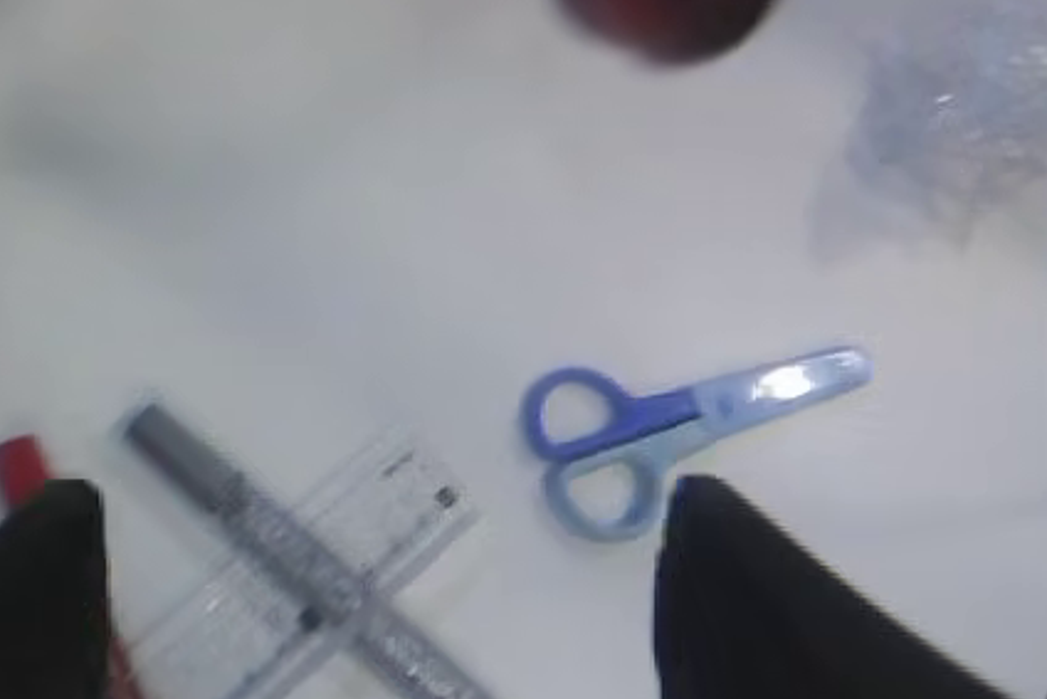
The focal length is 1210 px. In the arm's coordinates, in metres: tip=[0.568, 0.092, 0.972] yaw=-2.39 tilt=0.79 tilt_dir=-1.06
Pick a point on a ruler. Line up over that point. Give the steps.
Ruler: pixel (225, 658)
Where the gripper would land: (171, 670)
Gap right in the picture ≈ 0.013 m
Gap up in the picture ≈ 0.003 m
Picture right, in the arm's axes = (cos(yaw), sin(yaw)) = (cos(-2.39), sin(-2.39)) = (-0.731, -0.683)
Picture up, in the arm's axes = (-sin(yaw), cos(yaw)) = (0.683, -0.731)
Move = gap right × picture right + gap up × picture up = 0.013 × (-0.731, -0.683) + 0.003 × (0.683, -0.731) = (-0.007, -0.011) m
New position = tip + move = (0.568, 0.092) + (-0.007, -0.011) = (0.561, 0.081) m
Distance to move = √((-0.007)² + (-0.011)²) = 0.013 m
Lined up to begin with (within 0.02 m)? 0.013 < 0.02, so yes
